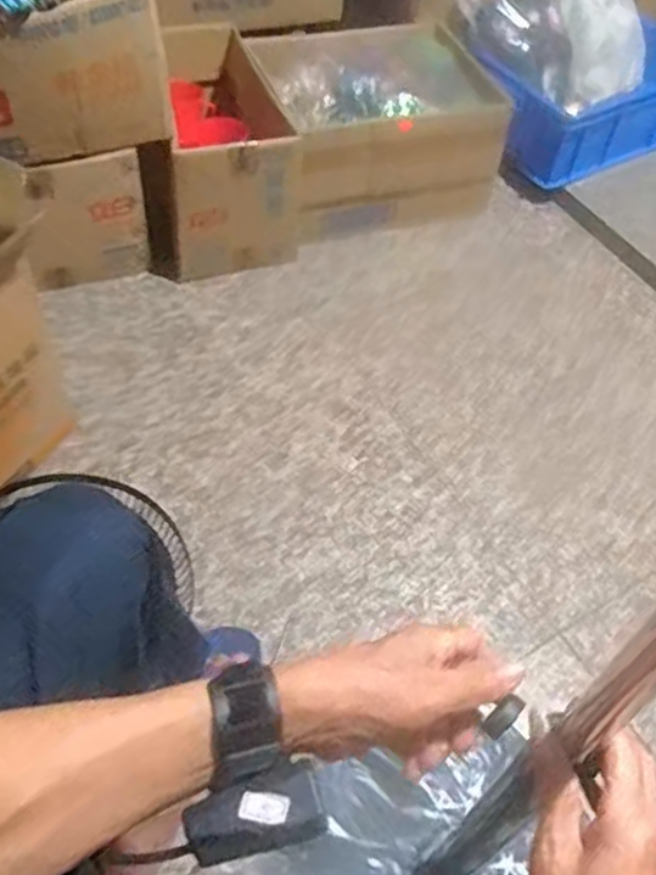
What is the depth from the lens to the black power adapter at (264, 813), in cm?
40.1
